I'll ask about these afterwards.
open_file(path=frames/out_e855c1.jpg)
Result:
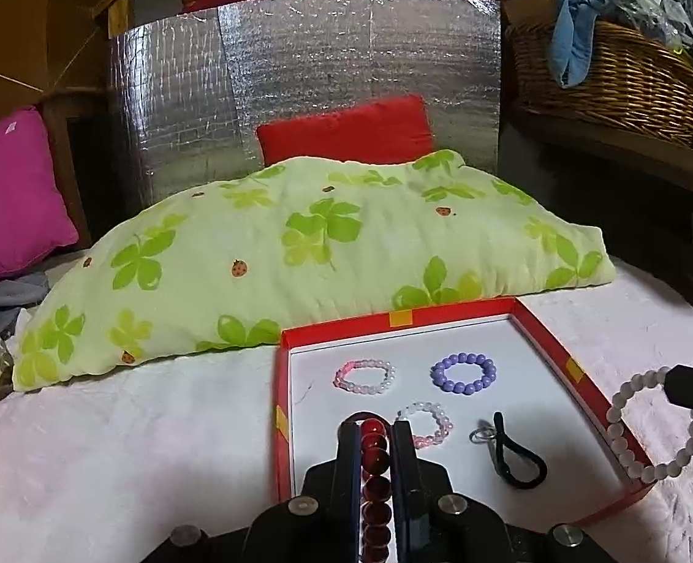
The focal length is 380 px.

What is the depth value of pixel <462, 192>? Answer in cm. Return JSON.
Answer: {"value_cm": 50.3}
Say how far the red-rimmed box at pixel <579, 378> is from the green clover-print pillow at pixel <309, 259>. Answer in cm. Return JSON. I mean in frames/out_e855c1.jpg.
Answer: {"value_cm": 30.8}
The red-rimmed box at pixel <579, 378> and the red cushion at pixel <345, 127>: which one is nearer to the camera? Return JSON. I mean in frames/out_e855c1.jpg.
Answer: {"value": "red-rimmed box"}
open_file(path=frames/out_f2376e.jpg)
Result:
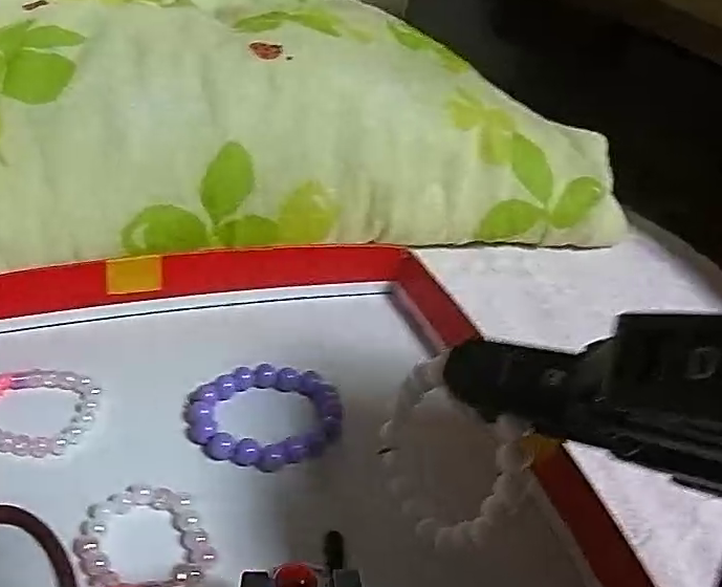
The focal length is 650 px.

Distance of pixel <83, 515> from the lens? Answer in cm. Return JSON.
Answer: {"value_cm": 19.1}
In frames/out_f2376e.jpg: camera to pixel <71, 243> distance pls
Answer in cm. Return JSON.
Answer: {"value_cm": 29.3}
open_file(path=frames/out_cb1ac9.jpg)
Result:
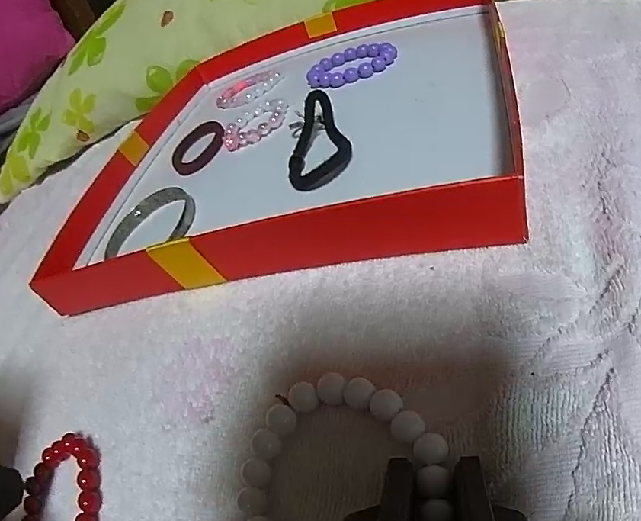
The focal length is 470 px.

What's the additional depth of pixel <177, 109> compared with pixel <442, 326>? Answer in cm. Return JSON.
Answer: {"value_cm": 24.3}
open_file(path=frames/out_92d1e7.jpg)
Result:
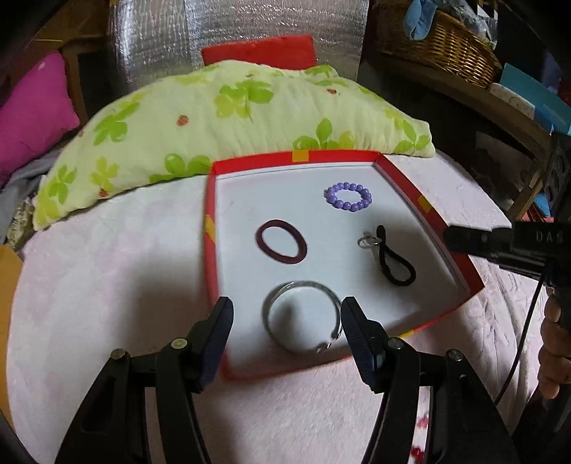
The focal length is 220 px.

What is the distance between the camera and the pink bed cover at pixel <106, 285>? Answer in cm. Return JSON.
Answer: {"value_cm": 17.7}
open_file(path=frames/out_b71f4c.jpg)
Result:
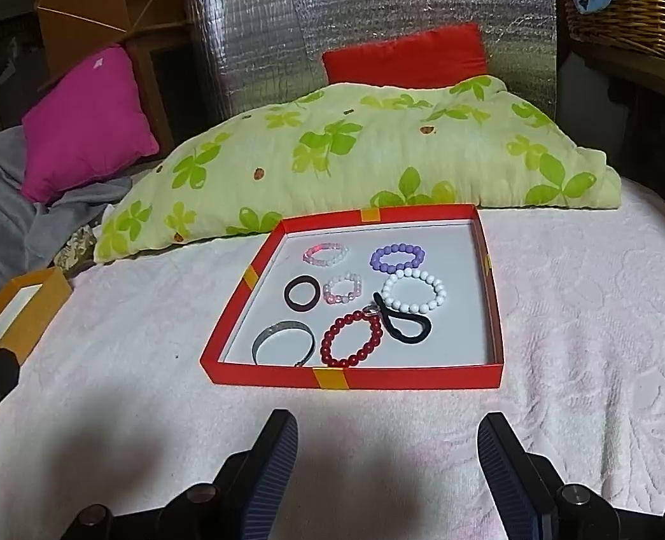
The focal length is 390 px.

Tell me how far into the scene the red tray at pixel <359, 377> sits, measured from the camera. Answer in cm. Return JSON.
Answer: {"value_cm": 30.4}
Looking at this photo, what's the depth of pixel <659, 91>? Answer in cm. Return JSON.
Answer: {"value_cm": 46.1}
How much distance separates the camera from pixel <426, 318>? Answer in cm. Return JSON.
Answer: {"value_cm": 35.7}
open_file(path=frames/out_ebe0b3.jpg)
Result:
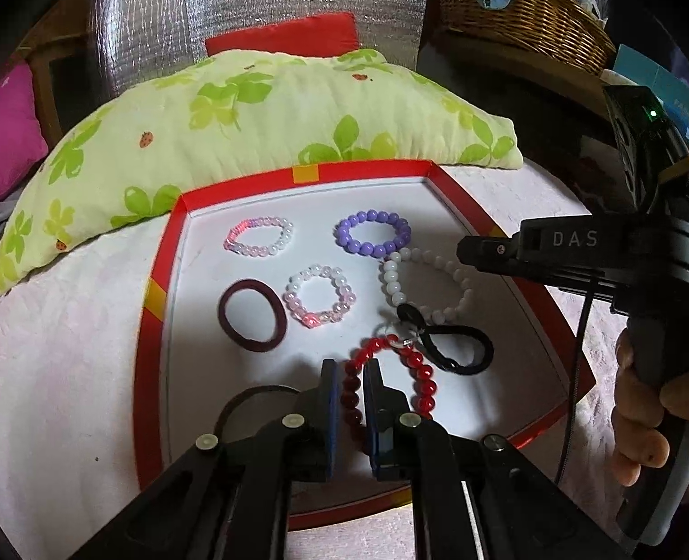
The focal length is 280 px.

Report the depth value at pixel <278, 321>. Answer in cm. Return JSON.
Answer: {"value_cm": 16.6}
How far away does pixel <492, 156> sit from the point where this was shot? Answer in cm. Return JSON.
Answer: {"value_cm": 34.1}
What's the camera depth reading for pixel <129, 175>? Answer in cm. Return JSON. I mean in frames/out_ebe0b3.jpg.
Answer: {"value_cm": 21.3}
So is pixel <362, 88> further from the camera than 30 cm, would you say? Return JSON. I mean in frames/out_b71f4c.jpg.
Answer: {"value": true}
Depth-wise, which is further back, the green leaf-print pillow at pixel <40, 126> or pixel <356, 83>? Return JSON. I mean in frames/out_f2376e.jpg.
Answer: {"value": "pixel <356, 83>"}
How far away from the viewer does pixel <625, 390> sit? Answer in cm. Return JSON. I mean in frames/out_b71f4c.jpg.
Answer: {"value_cm": 24.8}
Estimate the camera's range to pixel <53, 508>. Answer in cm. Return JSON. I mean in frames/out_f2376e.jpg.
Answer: {"value_cm": 19.0}
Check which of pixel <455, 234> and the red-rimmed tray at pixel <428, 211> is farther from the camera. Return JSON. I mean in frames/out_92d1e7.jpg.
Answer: {"value": "red-rimmed tray at pixel <428, 211>"}
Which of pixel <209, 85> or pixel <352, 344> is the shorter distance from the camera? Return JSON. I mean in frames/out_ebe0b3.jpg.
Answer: {"value": "pixel <352, 344>"}
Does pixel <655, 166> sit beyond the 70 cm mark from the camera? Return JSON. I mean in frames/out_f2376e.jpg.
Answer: {"value": true}
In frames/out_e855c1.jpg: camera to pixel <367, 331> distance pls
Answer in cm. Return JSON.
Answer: {"value_cm": 39.8}
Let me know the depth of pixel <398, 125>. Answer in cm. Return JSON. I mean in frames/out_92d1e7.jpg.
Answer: {"value_cm": 34.9}
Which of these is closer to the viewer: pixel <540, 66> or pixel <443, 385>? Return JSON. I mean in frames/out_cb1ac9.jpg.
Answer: {"value": "pixel <443, 385>"}
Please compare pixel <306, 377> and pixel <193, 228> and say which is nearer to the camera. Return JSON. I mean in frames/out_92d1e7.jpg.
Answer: {"value": "pixel <306, 377>"}
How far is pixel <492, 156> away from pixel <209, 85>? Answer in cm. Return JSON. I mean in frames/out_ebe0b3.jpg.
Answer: {"value_cm": 39.7}
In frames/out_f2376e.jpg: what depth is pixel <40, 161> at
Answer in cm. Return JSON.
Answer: {"value_cm": 28.7}
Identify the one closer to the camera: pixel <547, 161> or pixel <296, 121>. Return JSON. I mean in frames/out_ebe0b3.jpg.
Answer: {"value": "pixel <296, 121>"}
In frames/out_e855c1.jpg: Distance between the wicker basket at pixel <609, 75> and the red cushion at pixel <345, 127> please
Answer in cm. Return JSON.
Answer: {"value_cm": 59.4}
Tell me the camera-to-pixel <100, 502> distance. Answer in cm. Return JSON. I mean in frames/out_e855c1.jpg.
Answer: {"value_cm": 22.9}
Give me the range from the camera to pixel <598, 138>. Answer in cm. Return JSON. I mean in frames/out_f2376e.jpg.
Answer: {"value_cm": 47.6}
